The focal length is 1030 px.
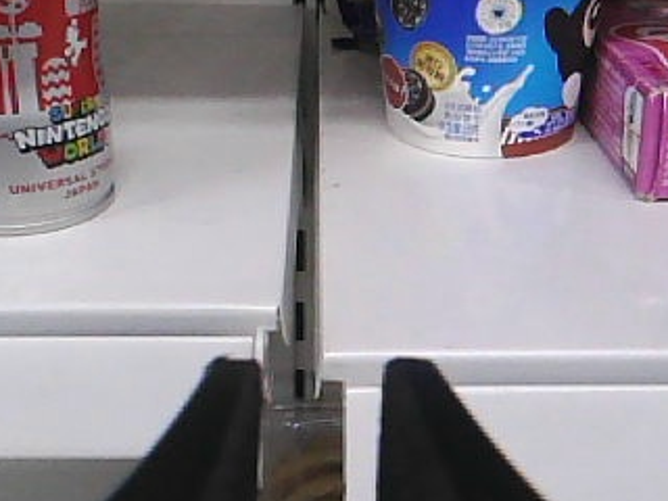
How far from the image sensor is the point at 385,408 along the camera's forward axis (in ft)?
0.358

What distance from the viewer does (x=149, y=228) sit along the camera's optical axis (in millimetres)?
294

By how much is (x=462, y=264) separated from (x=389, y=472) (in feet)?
0.551

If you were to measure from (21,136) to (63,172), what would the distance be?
0.016 meters

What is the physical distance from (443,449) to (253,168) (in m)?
0.251

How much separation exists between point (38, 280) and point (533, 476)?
13.1 cm

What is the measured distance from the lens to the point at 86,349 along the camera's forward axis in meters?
0.245

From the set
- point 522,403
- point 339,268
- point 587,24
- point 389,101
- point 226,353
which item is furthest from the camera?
point 389,101

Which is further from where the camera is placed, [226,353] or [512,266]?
[512,266]

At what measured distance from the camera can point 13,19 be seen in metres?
0.263

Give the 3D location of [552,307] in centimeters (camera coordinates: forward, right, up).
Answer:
(25.1, 5.3, -1.4)

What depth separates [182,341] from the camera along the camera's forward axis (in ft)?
0.804

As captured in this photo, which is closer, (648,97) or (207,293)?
(207,293)

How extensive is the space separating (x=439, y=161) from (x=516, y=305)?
0.099m

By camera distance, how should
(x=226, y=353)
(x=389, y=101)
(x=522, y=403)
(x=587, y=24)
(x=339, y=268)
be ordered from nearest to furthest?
(x=522, y=403) < (x=226, y=353) < (x=339, y=268) < (x=587, y=24) < (x=389, y=101)

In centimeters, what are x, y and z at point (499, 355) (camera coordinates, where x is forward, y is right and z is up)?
(23.0, 3.7, -2.3)

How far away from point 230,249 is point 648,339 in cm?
11.2

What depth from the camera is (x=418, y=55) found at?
1.095 ft

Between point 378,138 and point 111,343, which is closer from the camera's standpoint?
point 111,343

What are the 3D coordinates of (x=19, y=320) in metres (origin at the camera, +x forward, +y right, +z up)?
(0.251, -0.076, -0.017)

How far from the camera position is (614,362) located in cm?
23.0

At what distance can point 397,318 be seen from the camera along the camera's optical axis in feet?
0.806

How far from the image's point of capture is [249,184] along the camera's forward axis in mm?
325
